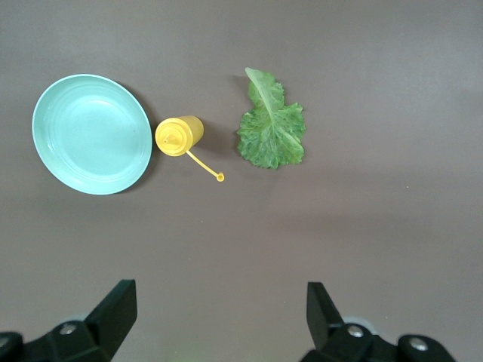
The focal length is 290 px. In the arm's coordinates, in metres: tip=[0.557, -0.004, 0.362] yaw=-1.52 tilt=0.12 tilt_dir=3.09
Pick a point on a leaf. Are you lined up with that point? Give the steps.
Leaf: pixel (270, 132)
Spot straight below the gripper: (237, 167)
Gap right in the picture ≈ 0.055 m
Gap up in the picture ≈ 0.062 m
Picture right, in the arm's axes = (cos(yaw), sin(yaw)) = (cos(-1.52), sin(-1.52)) = (0.051, -0.999)
Picture up, in the arm's axes = (-sin(yaw), cos(yaw)) = (0.999, 0.051)
Move = gap right · picture right + gap up · picture up = 0.055 · (0.051, -0.999) + 0.062 · (0.999, 0.051) = (0.065, -0.052) m
Goal = tip + move = (0.557, -0.004) + (0.065, -0.052) = (0.622, -0.056) m
Distance to move = √(0.065² + (-0.052)²) = 0.083 m
Lined up (within 0.02 m)? 0.083 ≥ 0.02, so no
